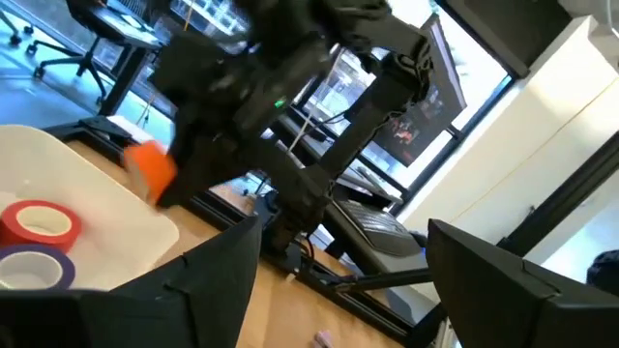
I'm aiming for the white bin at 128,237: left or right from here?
For the white bin at 128,237, it's left.
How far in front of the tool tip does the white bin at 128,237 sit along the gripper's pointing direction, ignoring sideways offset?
20.3 cm or so.
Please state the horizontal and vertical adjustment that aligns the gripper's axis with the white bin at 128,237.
It's 21.5 cm left and 12.4 cm down.
